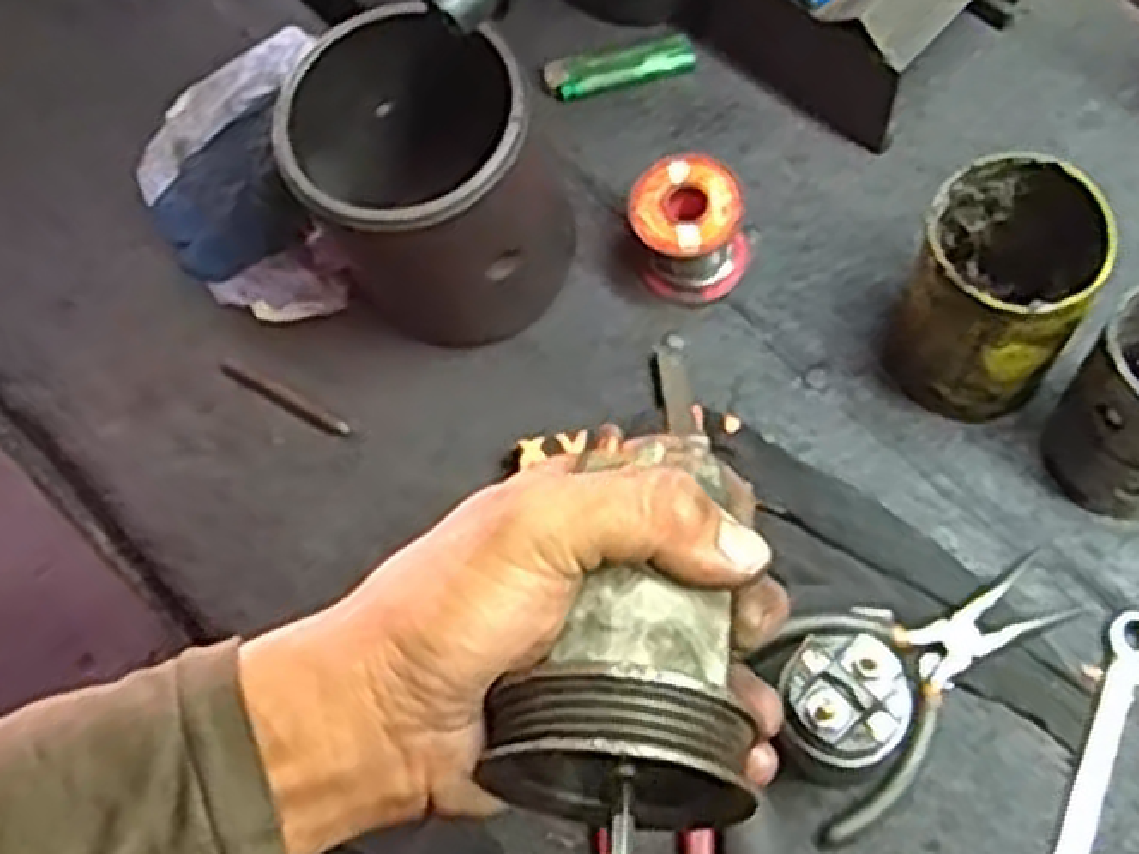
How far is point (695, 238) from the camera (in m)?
0.603
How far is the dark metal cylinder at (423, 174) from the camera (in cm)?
60.2
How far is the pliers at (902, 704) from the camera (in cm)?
55.6
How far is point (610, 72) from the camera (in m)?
0.691
